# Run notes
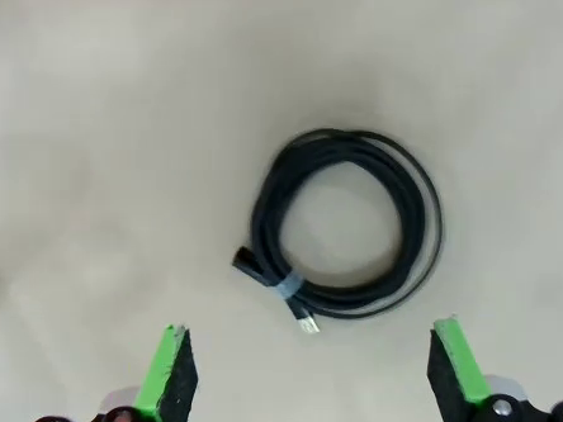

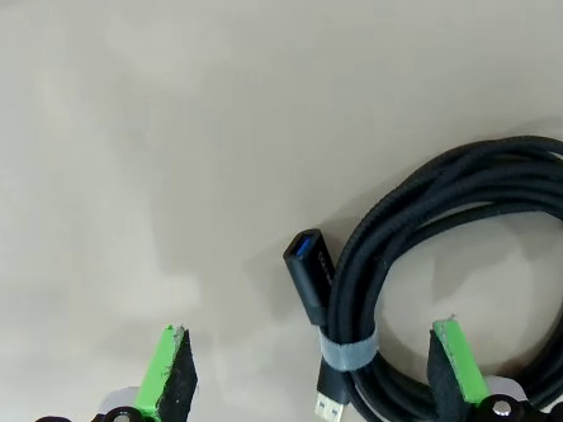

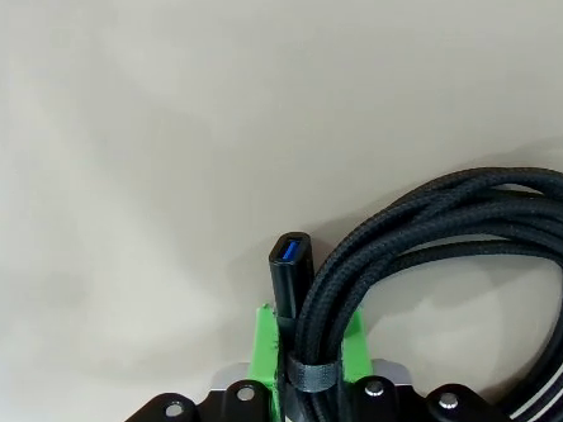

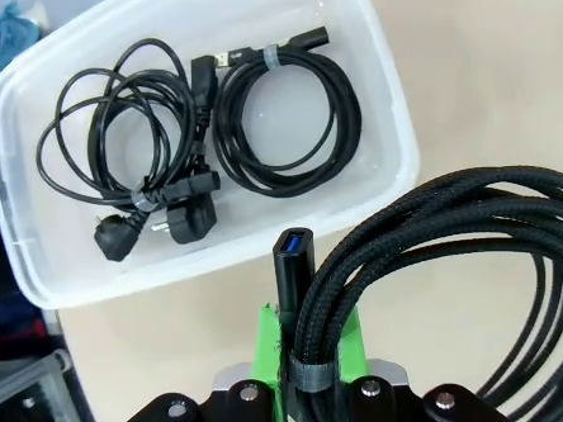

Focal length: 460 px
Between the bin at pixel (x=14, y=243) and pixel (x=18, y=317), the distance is 124.4 cm.
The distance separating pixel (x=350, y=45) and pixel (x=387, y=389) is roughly 32.1 cm.
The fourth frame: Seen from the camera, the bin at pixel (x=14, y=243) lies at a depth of 34.3 cm.
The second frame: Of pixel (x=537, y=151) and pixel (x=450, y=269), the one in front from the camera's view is pixel (x=537, y=151).
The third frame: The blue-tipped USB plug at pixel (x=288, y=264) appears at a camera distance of 13.0 cm.
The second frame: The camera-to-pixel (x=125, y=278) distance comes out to 16.9 cm.
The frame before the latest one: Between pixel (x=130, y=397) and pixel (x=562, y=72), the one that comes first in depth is pixel (x=562, y=72).
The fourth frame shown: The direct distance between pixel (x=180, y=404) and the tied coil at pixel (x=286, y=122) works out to 31.3 cm.
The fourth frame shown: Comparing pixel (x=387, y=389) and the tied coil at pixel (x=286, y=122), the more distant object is the tied coil at pixel (x=286, y=122).
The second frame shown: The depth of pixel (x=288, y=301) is 16.8 cm.
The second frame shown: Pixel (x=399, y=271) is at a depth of 16.2 cm.
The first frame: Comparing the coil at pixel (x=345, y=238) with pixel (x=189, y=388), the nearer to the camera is pixel (x=189, y=388).
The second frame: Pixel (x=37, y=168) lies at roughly 15.7 cm from the camera.
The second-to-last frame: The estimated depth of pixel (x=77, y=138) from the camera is 13.8 cm.
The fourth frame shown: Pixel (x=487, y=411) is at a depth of 9.1 cm.
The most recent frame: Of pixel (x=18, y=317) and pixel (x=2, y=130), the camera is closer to pixel (x=2, y=130).
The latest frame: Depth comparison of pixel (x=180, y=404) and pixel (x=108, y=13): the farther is pixel (x=108, y=13).
